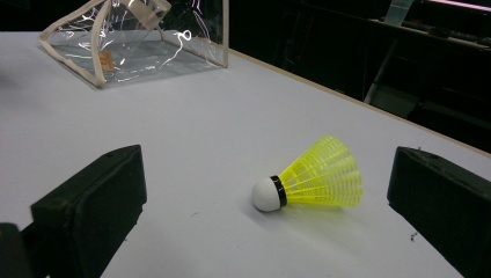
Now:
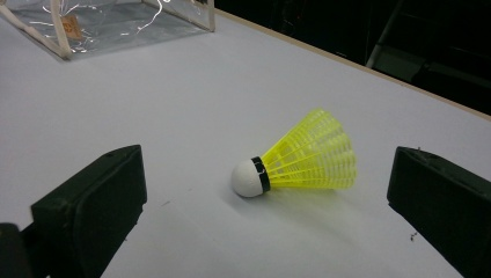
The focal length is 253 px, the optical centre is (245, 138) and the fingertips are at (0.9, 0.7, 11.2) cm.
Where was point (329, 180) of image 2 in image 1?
[338, 197]
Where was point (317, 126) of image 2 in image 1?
[328, 150]
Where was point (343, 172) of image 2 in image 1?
[350, 189]
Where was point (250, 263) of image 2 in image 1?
[270, 268]
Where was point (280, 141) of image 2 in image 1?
[295, 162]
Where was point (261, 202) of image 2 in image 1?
[277, 216]
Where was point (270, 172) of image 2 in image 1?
[287, 188]
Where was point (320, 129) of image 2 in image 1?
[330, 152]
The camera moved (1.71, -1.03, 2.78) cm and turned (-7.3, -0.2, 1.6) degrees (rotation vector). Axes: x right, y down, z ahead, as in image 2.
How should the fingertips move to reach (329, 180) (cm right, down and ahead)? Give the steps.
In image 1: (338, 197)
Lens distortion: small
Corrected for the turn = (338, 197) rotated by (7.3, 0.2, -1.6) degrees = (338, 161)
Disparity in y = 161 - 180 = -19 px
Pixels from centre = 161 - 138 = 23 px
Depth = (focal length * move down - pixels from centre * move ahead) / disparity = (253 * (-1.03) - 23 * 2.78) / (-19) = (-260.59 - 63.94) / (-19) = -324.53 / (-19) = 17.1 cm
Right of the camera = (x - centre x) * depth / focal length = (329 - 245) * 17.1 / 253 = 5.7 cm
Down from the camera = (y - centre y) * depth / focal length = (180 - 138) * 17.1 / 253 = 2.8 cm
Offset = (right, down, depth) - fingertips = (5.7, 2.8, 17.1) - (0.9, 0.7, 11.2) = (4.8, 2.1, 5.9) cm
Would closing now pinch that exact spot? no
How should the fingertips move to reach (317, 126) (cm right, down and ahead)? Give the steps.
In image 1: (328, 150)
Lens distortion: small
Corrected for the turn = (328, 150) rotated by (7.3, 0.2, -1.6) degrees = (329, 115)
Disparity in x = 329 - 317 = 12 px
Pixels from centre = 329 - 245 = 84 px
Depth = (focal length * move right - pixels from centre * move ahead) / disparity = (253 * 1.71 - 84 * 2.78) / 12 = (432.63 - 233.52) / 12 = 199.11 / 12 = 16.6 cm
Right of the camera = (x - centre x) * depth / focal length = (317 - 245) * 16.6 / 253 = 4.7 cm
Down from the camera = (y - centre y) * depth / focal length = (126 - 138) * 16.6 / 253 = -0.8 cm
Offset = (right, down, depth) - fingertips = (4.7, -0.8, 16.6) - (0.9, 0.7, 11.2) = (3.8, -1.5, 5.4) cm
Would closing now pinch that exact spot? no
